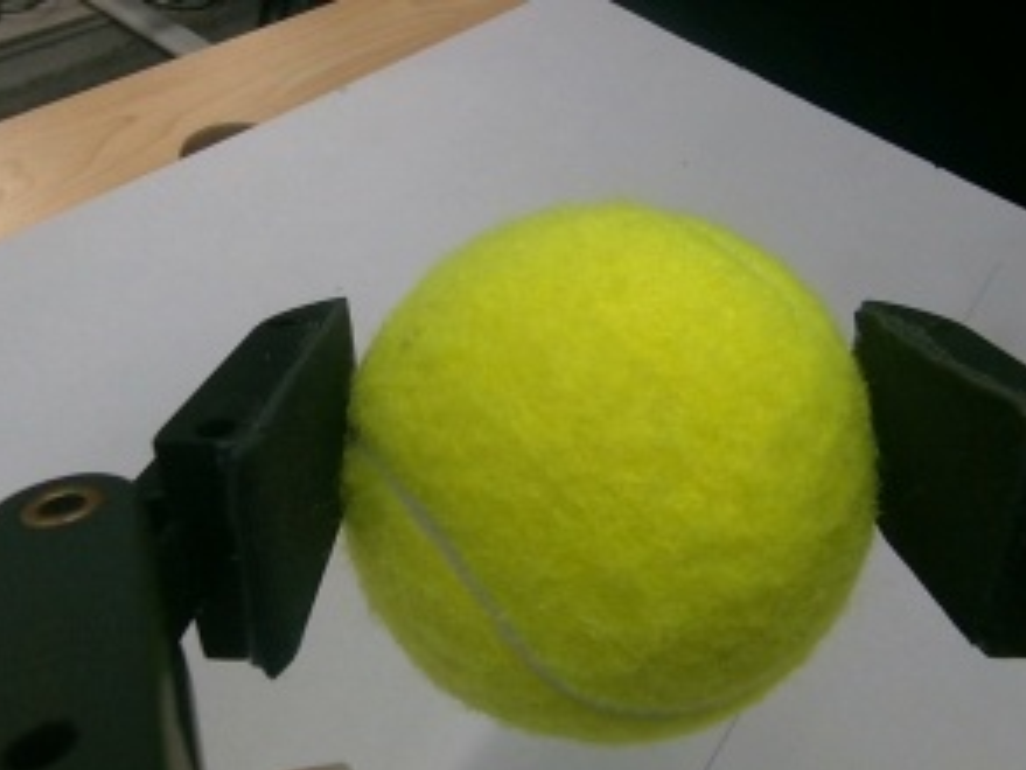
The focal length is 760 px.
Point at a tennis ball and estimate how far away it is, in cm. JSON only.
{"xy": [611, 474], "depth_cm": 8.3}
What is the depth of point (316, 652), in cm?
20.0
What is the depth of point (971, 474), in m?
0.085
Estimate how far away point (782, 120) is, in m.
0.412
